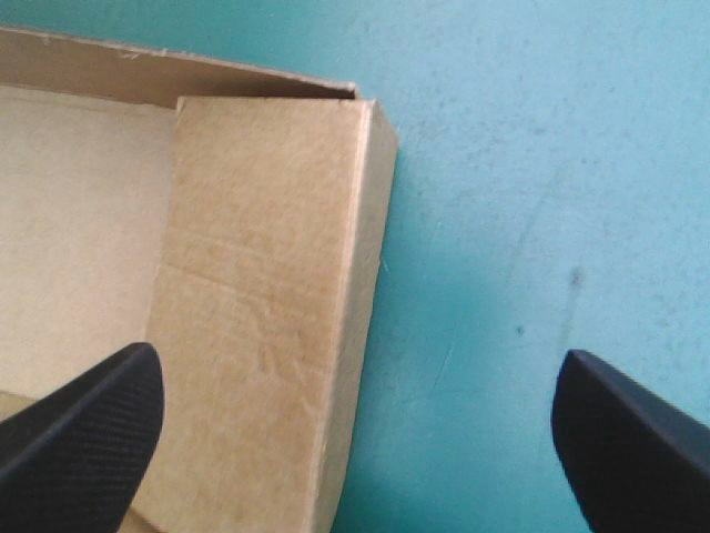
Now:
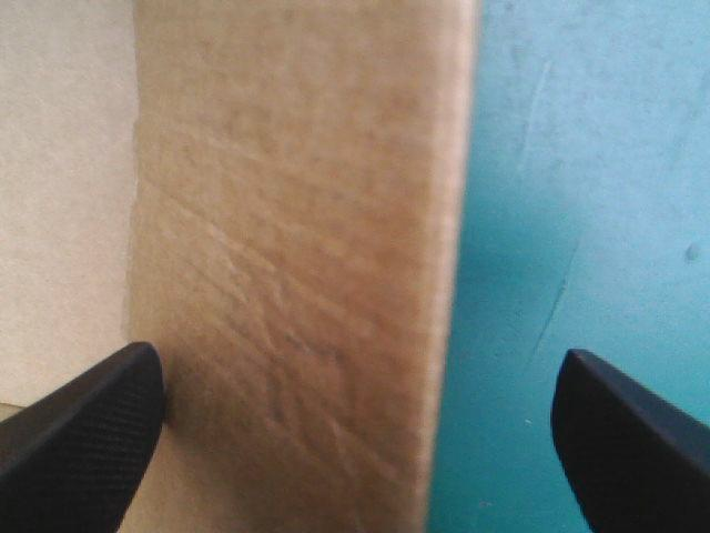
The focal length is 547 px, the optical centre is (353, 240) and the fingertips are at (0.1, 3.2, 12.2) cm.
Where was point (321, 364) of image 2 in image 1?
[289, 338]
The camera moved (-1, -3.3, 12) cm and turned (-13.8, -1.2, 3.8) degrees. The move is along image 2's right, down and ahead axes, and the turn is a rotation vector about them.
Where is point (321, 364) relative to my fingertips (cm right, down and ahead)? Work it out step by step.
Match in image 1: (289, 338)
Lens distortion: small
Corrected for the turn = (289, 338) rotated by (13.8, 1.2, -3.8) degrees = (304, 209)
Shift in y = 209 − 364 = -155 px
Pixels from centre = 209 − 240 = -31 px
Depth = (focal length × move down − pixels from centre × move ahead) ÷ shift = (547 × (-3.3) − (-31) × 12) ÷ (-155) = (-1805.1 − (-372)) ÷ (-155) = -1433.1 ÷ (-155) = 9.2 cm
Right of the camera = (x − centre x) × depth ÷ focal length = (321 − 353) × 9.2 ÷ 547 = -0.5 cm
Down from the camera = (y − centre y) × depth ÷ focal length = (364 − 240) × 9.2 ÷ 547 = 2.1 cm
Offset = (right, down, depth) − fingertips = (-0.5, 2.1, 9.2) − (0.1, 3.2, 12.2) = (-0.6, -1.1, -3.0) cm
Would the fingertips close on that exact spot? no
